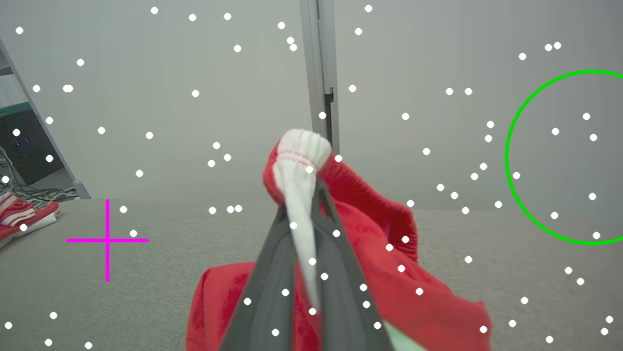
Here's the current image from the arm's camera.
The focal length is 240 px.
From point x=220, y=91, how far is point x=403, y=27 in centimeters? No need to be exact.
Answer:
45 centimetres
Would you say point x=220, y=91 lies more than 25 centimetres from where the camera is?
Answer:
Yes
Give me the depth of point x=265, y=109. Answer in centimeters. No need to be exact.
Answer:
61 centimetres
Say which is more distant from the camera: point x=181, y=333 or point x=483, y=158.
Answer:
Point x=483, y=158
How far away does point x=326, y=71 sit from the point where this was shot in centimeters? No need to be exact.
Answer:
54 centimetres
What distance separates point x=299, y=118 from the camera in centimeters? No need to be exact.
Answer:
60 centimetres
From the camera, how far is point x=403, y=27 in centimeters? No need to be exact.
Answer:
46 centimetres
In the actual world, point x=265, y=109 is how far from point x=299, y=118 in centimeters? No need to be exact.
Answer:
9 centimetres
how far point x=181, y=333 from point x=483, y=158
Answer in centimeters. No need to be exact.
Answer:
65 centimetres
